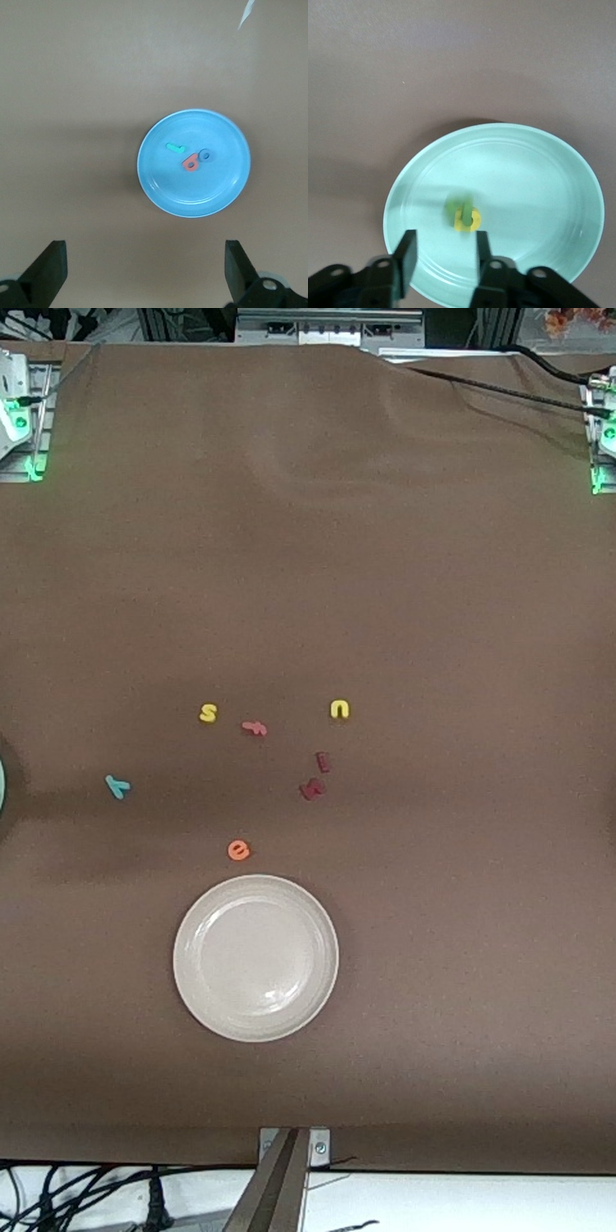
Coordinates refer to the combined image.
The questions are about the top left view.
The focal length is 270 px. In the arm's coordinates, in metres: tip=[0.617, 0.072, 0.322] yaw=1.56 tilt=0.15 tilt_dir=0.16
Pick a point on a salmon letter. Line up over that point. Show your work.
Salmon letter: pixel (191, 162)
Spot straight below the gripper: (152, 139)
Offset right in the picture ≈ 0.069 m
Offset up in the picture ≈ -0.047 m
Picture right, in the arm's axes = (cos(yaw), sin(yaw)) = (cos(1.56), sin(1.56)) = (0.011, 1.000)
Picture up, in the arm's axes = (-sin(yaw), cos(yaw)) = (-1.000, 0.011)
Move = offset right × picture right + offset up × picture up = 0.069 × (0.011, 1.000) + (-0.047) × (-1.000, 0.011) = (0.048, 0.068) m
New position = tip + move = (0.617, 0.072) + (0.048, 0.068) = (0.665, 0.140) m
Distance to move = √(0.048² + 0.068²) = 0.083 m
Lined up already (within 0.02 m)? 0.083 ≥ 0.02, so no
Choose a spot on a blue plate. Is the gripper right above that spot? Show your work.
Blue plate: pixel (223, 183)
Spot straight below the gripper: (152, 139)
Offset right in the picture ≈ 0.127 m
Offset up in the picture ≈ -0.088 m
Picture right, in the arm's axes = (cos(yaw), sin(yaw)) = (cos(1.56), sin(1.56)) = (0.011, 1.000)
Picture up, in the arm's axes = (-sin(yaw), cos(yaw)) = (-1.000, 0.011)
Move = offset right × picture right + offset up × picture up = 0.127 × (0.011, 1.000) + (-0.088) × (-1.000, 0.011) = (0.089, 0.126) m
New position = tip + move = (0.617, 0.072) + (0.089, 0.126) = (0.706, 0.198) m
Distance to move = √(0.089² + 0.126²) = 0.154 m
Lined up (within 0.02 m)? 0.154 ≥ 0.02, so no
